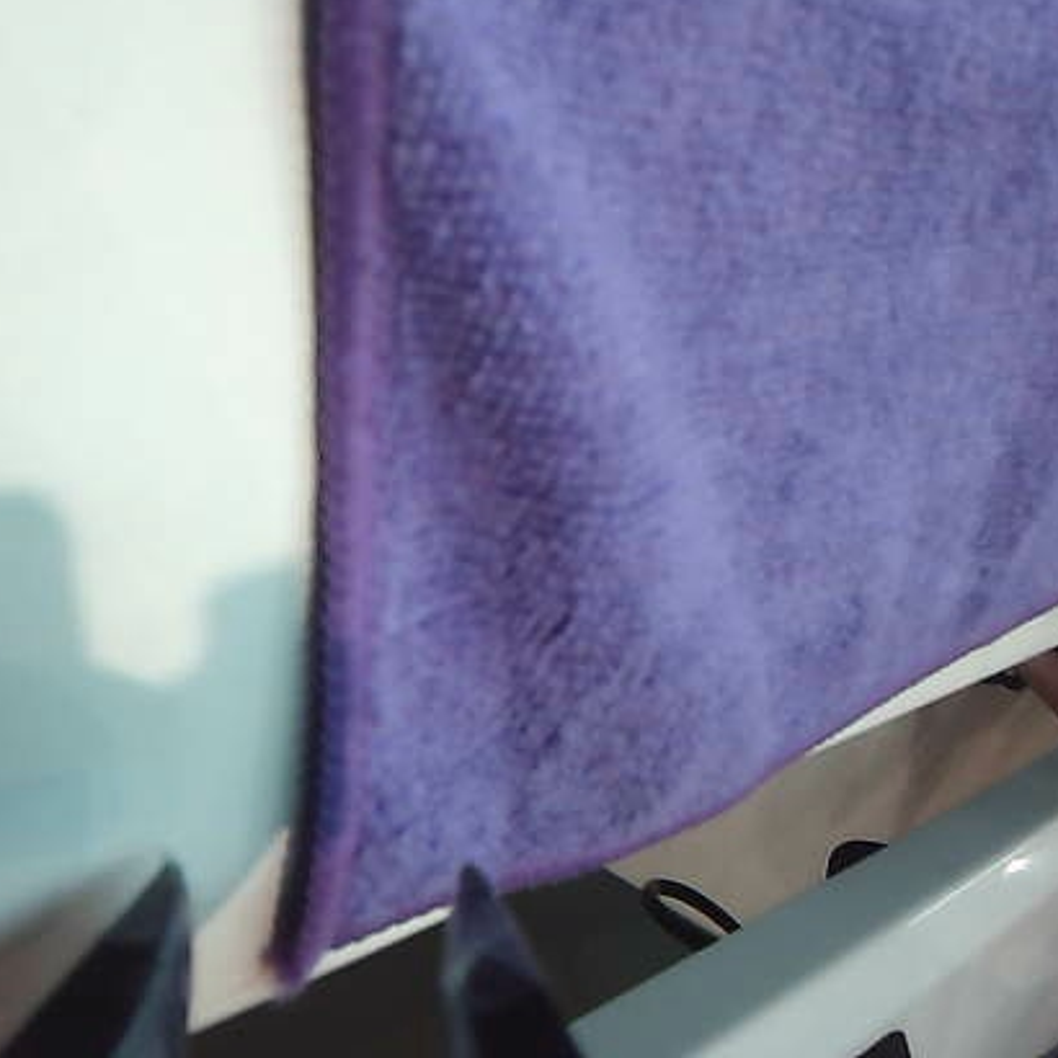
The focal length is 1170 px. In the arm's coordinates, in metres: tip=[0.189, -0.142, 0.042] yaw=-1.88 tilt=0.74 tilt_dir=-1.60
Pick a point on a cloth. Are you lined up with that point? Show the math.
Cloth: at (778, 169)
Going straight down, the gripper lands at: (193, 793)
Gap right in the image ≈ 0.077 m
Gap up in the image ≈ 0.055 m
Image right, in the arm's axes = (cos(yaw), sin(yaw)) = (cos(-1.88), sin(-1.88)) = (-0.304, -0.953)
Image up, in the arm's axes = (-sin(yaw), cos(yaw)) = (0.953, -0.304)
Move = gap right × image right + gap up × image up = 0.077 × (-0.304, -0.953) + 0.055 × (0.953, -0.304) = (0.029, -0.090) m
New position = tip + move = (0.189, -0.142) + (0.029, -0.090) = (0.218, -0.232) m
Length of the move = √(0.029² + (-0.090)²) = 0.095 m
Lined up (within 0.02 m)? 0.095 ≥ 0.02, so no
